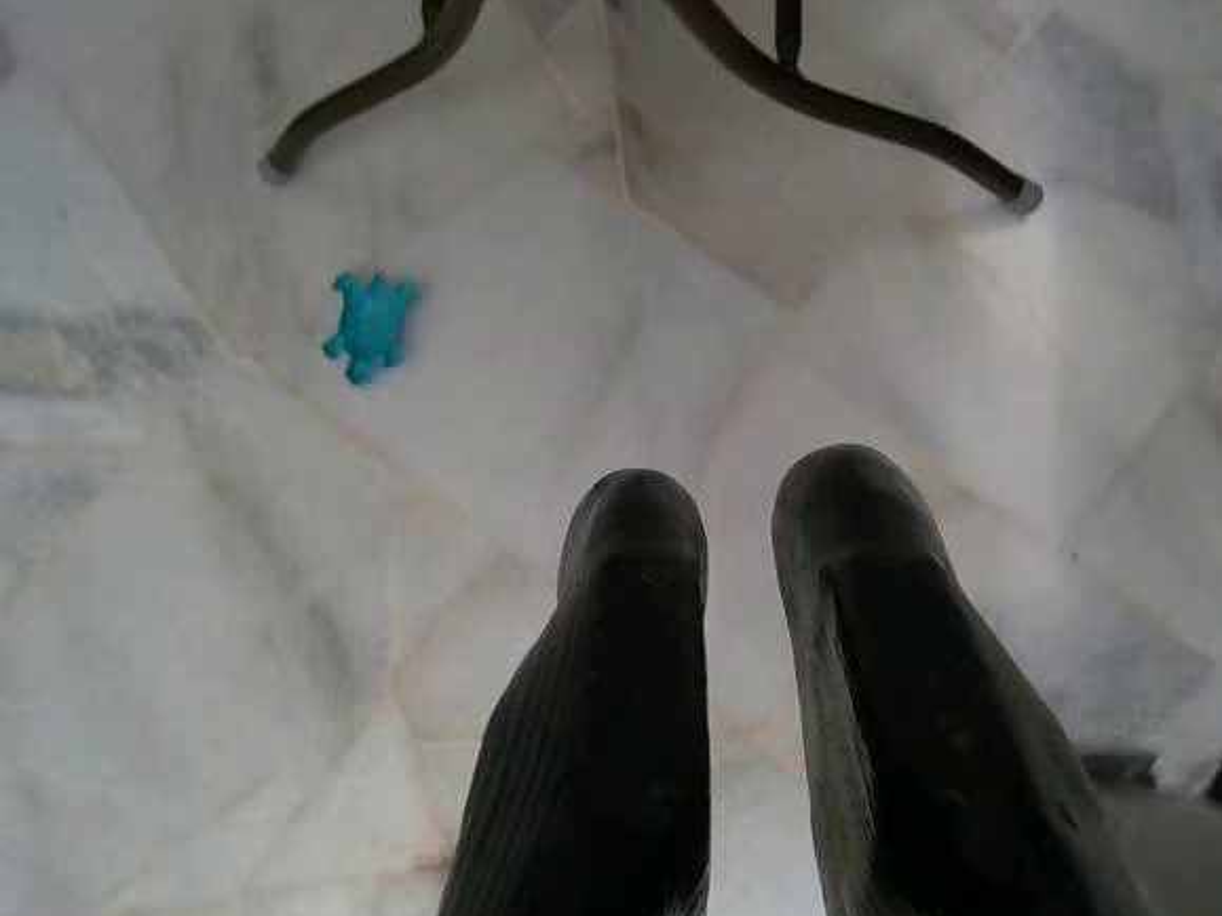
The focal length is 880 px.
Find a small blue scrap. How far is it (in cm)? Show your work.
Location: (368, 336)
Edge pixels: (353, 382), (380, 275)
Apparent span = √((380 − 353)² + (382 − 275)²) = 110 px
Physical span ≈ 9.3 cm
Distance from the camera = focal length × physical span ÷ apparent span = 880 × 9.3 ÷ 110 = 74.4 cm
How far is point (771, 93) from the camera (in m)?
0.565
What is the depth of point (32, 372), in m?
0.752
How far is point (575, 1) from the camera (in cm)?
76.8
